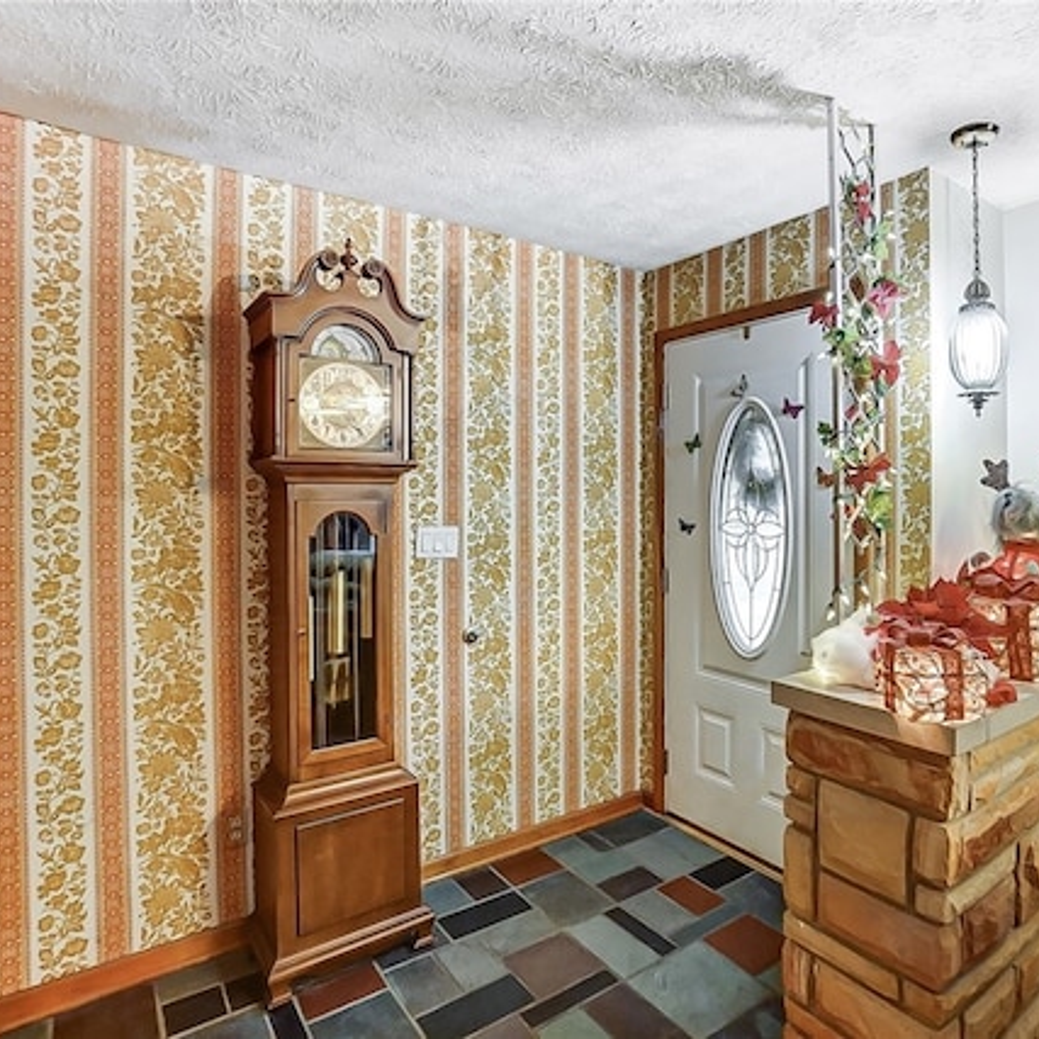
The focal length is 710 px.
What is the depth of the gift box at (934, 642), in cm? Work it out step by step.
Edge pixels: (914, 587), (960, 722)
Physical span ≈ 27.7 cm
Apparent span = sqrt((960 - 914)^2 + (722 - 587)^2) = 143 px
Depth = focal length * physical span / apparent span = 710 * 27.7 / 143 = 137.5 cm
